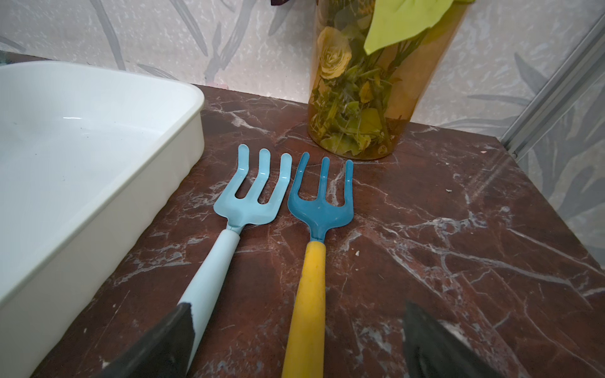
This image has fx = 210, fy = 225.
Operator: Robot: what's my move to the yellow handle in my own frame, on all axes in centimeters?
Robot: right 0.4 centimeters, down 5.6 centimeters and forward 0.9 centimeters
